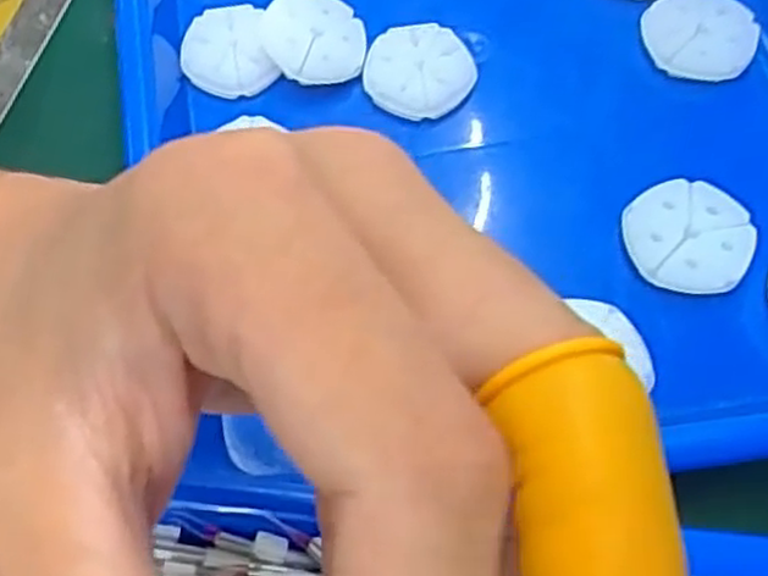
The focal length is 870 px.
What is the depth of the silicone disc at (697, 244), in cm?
26.5
